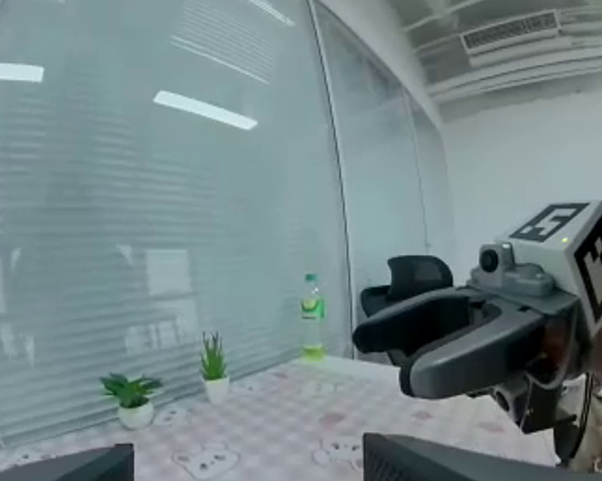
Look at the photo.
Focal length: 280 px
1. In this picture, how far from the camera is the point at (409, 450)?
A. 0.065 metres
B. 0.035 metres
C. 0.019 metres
A. 0.065 metres
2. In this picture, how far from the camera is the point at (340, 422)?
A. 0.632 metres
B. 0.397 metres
B. 0.397 metres
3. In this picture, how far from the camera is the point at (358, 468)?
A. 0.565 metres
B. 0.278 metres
B. 0.278 metres
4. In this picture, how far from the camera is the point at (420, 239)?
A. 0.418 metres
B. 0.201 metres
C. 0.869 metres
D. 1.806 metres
D. 1.806 metres
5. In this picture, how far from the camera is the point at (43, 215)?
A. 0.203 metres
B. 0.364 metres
B. 0.364 metres
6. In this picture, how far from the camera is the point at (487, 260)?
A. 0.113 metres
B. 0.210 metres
B. 0.210 metres
